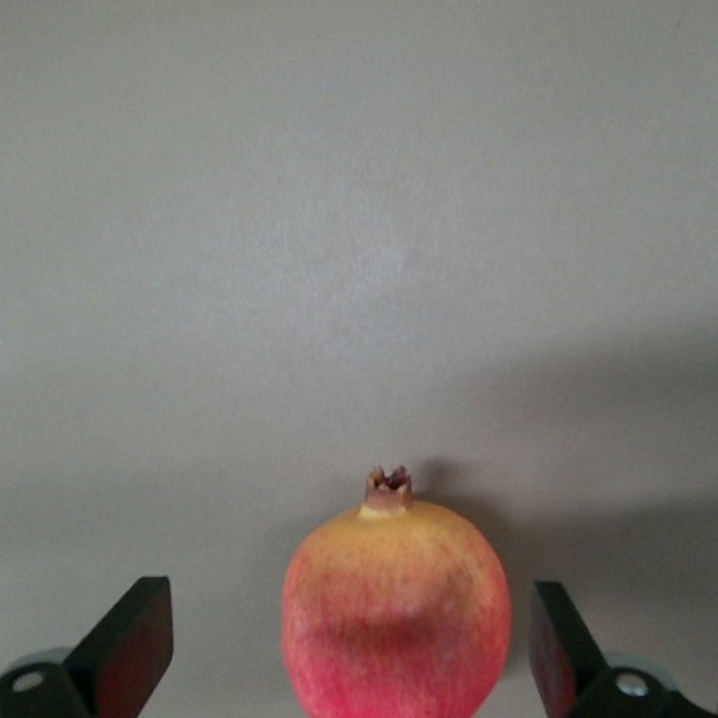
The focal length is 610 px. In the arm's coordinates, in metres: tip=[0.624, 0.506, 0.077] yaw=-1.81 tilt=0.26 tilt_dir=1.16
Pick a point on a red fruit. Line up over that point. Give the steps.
Red fruit: at (396, 644)
Where the gripper would land: (370, 574)
Error right in the image ≈ 0.008 m
Error up in the image ≈ -0.018 m
Image right, in the arm's axes = (cos(yaw), sin(yaw)) = (cos(-1.81), sin(-1.81)) = (-0.237, -0.972)
Image up, in the arm's axes = (-sin(yaw), cos(yaw)) = (0.972, -0.237)
Move = error right × image right + error up × image up = 0.008 × (-0.237, -0.972) + (-0.018) × (0.972, -0.237) = (-0.019, -0.004) m
New position = tip + move = (0.624, 0.506) + (-0.019, -0.004) = (0.605, 0.502) m
Distance to move = √((-0.019)² + (-0.004)²) = 0.019 m
Lined up to begin with (within 0.02 m)? 0.019 < 0.02, so yes
